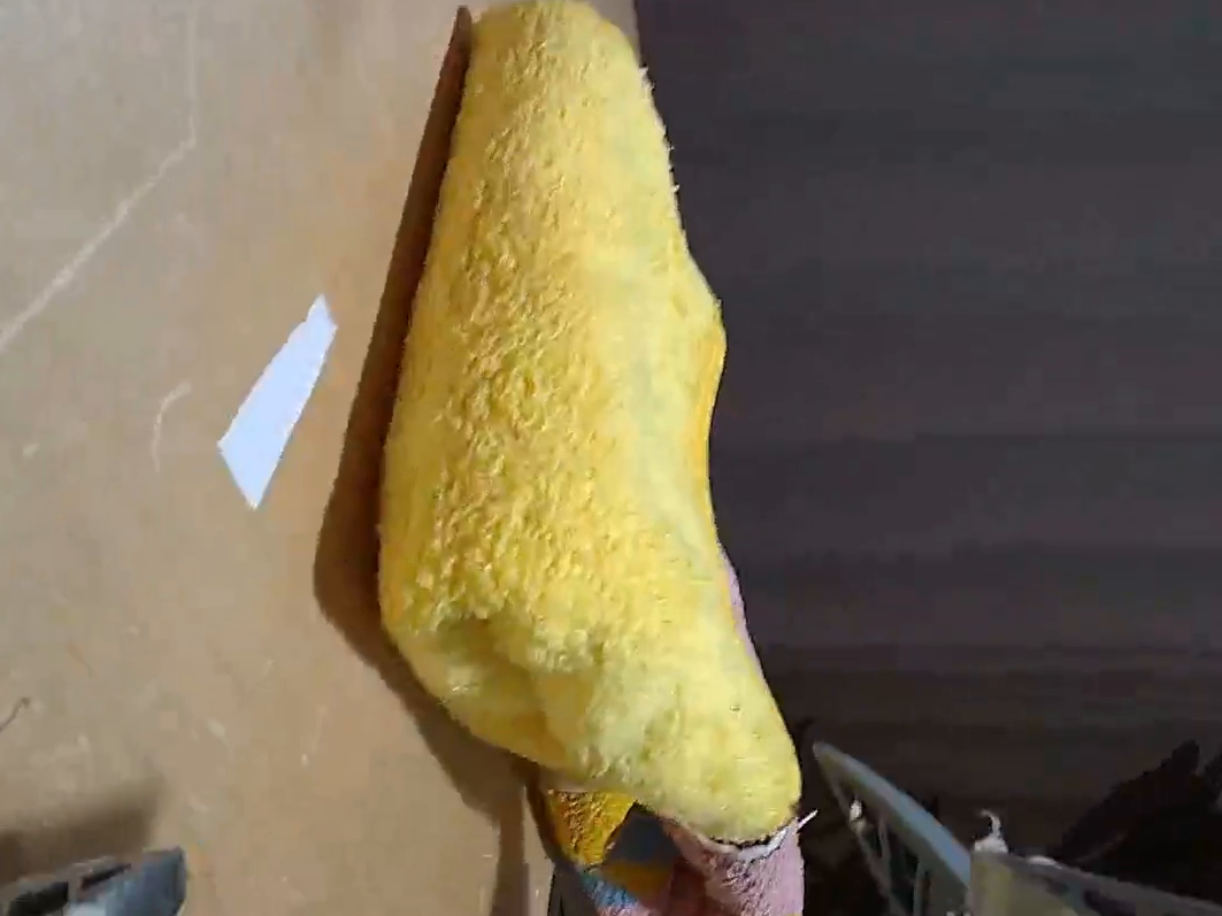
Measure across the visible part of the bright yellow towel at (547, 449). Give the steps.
True size ≈ 18.1 cm
Endpoints: (475, 30), (607, 790)
Size in pixels = √((607 − 475)² + (790 − 30)²) = 771 px
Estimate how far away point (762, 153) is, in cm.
106.8
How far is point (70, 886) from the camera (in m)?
0.097
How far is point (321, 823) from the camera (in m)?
0.205
